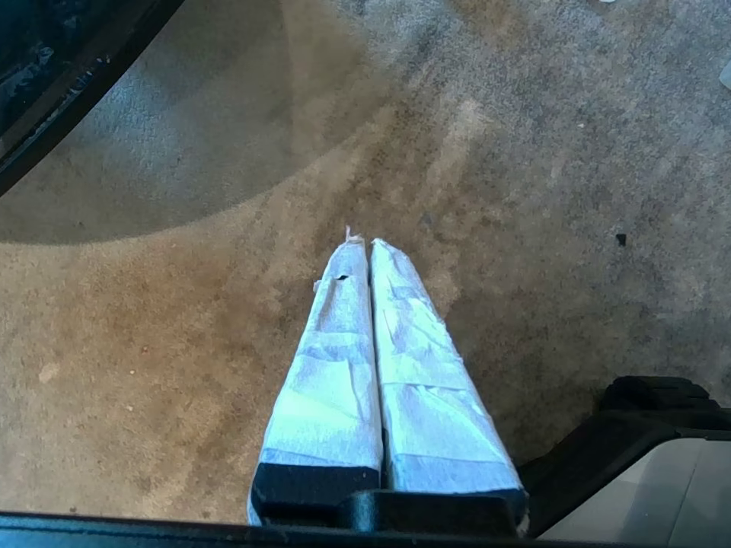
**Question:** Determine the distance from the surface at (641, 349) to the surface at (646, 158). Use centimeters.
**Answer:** 22.9 cm

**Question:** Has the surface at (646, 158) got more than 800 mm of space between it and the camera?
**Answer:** no

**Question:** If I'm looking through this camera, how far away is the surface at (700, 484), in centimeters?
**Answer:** 35.4 cm

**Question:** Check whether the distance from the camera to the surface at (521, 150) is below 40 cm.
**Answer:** no

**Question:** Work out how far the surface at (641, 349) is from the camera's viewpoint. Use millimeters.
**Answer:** 617 mm

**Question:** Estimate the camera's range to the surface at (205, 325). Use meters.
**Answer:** 0.582 m

